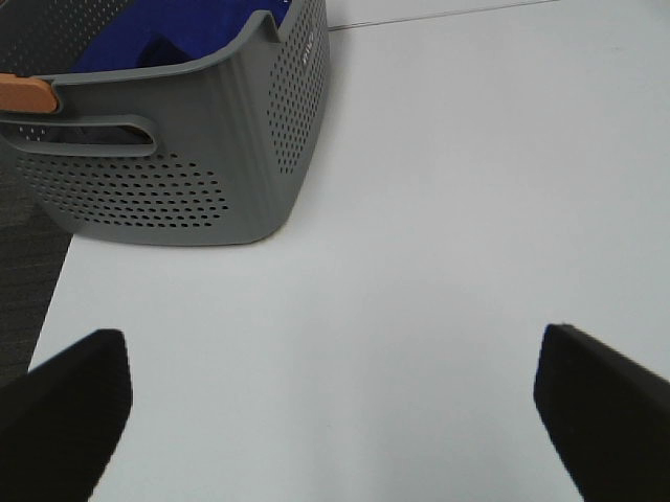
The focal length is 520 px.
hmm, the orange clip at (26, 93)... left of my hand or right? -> left
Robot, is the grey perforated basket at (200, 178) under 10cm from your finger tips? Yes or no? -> No.
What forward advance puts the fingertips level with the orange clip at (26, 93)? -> Around 9in to go.
